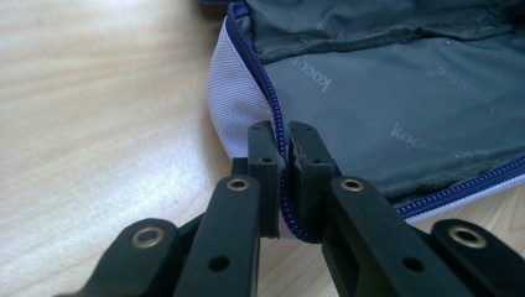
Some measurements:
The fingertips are 1.7 inches off the table.
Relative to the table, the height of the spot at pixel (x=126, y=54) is 0.0 inches.
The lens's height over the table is 5.5 inches.
